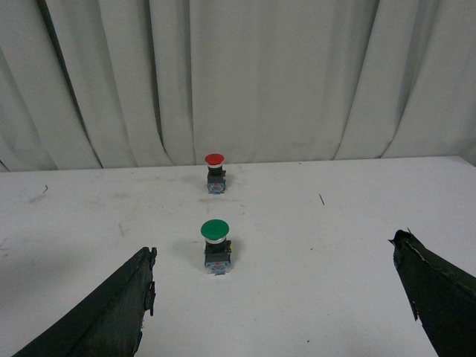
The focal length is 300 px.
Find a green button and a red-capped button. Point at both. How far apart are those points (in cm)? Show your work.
Green button: pixel (216, 230), depth ≈ 40.4 cm
Red-capped button: pixel (213, 159), depth ≈ 58.4 cm
Difference across the image ≈ 11.1 cm
Depth difference = 58.4 - 40.4 = 18.0 cm
Straight-line distance = sqrt(difference across the image^2 + depth difference^2) = sqrt(11.1^2 + 18.0^2) = 21.1 cm
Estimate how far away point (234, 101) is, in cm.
62.5
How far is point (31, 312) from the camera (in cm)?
38.6
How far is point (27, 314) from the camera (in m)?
0.385
